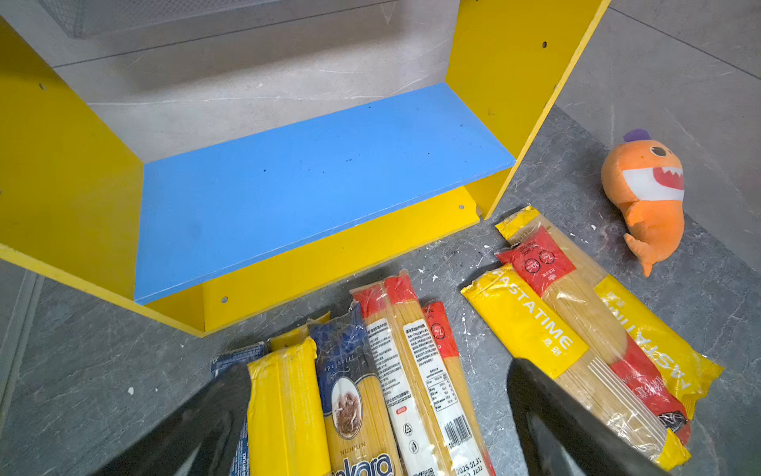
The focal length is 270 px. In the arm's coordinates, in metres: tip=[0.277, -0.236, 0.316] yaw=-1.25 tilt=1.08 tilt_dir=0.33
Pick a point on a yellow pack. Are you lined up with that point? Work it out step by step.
Yellow pack: pixel (286, 423)
Where the gripper would land, going straight down: (379, 412)
Gap right in the picture ≈ -0.102 m
Gap up in the picture ≈ -0.008 m
Picture right, in the arm's axes = (cos(yaw), sin(yaw)) = (cos(-1.25), sin(-1.25)) = (0.315, -0.949)
Picture up, in the arm's axes = (-sin(yaw), cos(yaw)) = (0.949, 0.315)
Move = gap right · picture right + gap up · picture up = -0.102 · (0.315, -0.949) + (-0.008) · (0.949, 0.315) = (-0.040, 0.094) m
Target = tip + move = (0.277, -0.236) + (-0.040, 0.094) = (0.237, -0.142) m
Length of the move = √((-0.040)² + 0.094²) = 0.102 m
Lined up (within 0.02 m)? 0.102 ≥ 0.02, so no
